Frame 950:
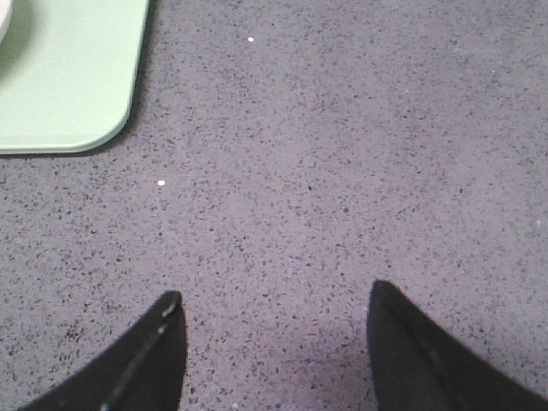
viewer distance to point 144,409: 8 centimetres
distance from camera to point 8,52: 37 centimetres
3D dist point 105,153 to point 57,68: 9 centimetres
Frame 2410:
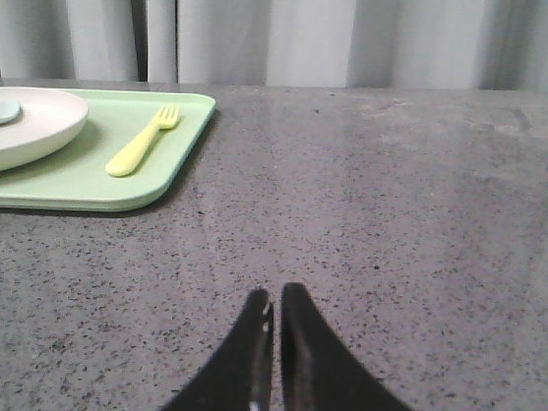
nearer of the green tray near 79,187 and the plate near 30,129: the green tray
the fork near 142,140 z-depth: 42 centimetres
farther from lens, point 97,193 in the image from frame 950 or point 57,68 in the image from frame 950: point 57,68 in the image from frame 950
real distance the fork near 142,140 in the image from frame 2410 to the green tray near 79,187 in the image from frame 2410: 8 centimetres
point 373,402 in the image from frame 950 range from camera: 24 centimetres
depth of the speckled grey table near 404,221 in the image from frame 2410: 33 centimetres
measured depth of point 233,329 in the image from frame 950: 26 centimetres
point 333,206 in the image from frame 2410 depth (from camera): 35 centimetres
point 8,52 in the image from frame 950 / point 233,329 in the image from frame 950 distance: 28 centimetres
